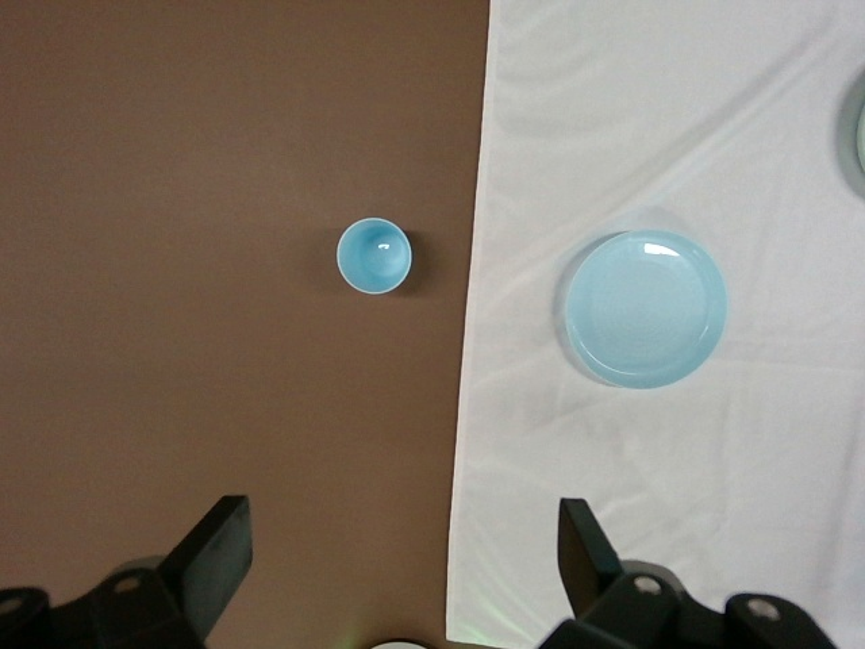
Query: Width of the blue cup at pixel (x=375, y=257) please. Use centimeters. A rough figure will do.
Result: Approx. 8cm
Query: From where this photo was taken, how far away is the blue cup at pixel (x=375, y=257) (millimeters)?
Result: Approx. 611mm
